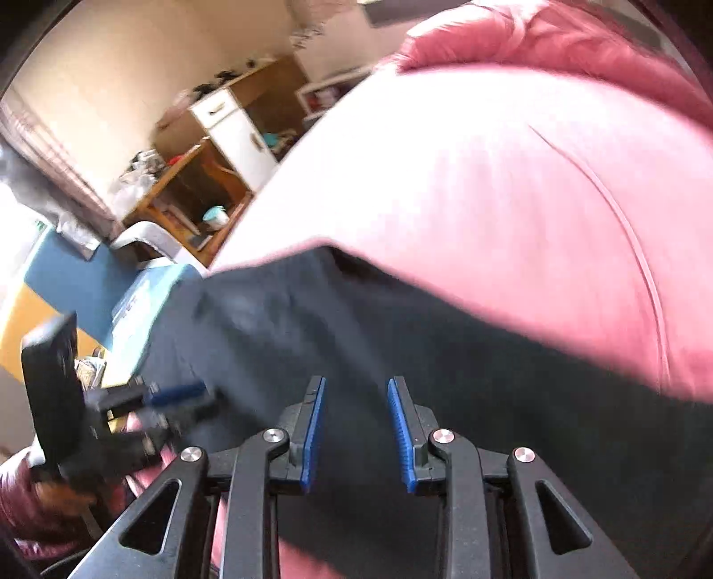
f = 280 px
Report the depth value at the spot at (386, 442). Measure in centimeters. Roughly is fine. 15
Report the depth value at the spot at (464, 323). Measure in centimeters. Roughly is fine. 16
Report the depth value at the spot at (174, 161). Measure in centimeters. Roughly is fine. 103
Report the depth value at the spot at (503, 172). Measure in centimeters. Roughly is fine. 23
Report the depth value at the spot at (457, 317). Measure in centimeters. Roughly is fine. 17
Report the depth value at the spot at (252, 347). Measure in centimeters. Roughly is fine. 22
